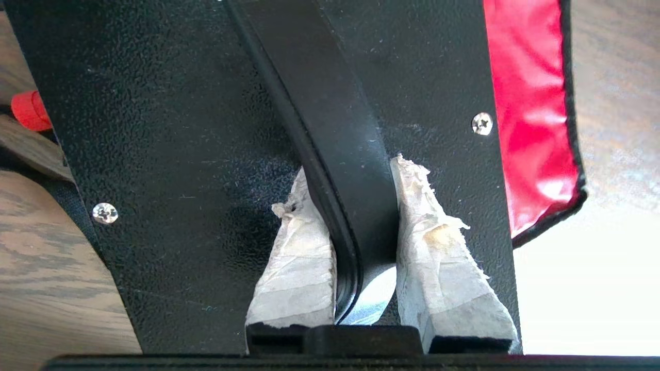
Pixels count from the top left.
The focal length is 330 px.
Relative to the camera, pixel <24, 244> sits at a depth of 339 mm.
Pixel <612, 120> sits 404 mm from the camera.
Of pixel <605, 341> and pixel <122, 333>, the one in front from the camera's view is pixel <122, 333>.
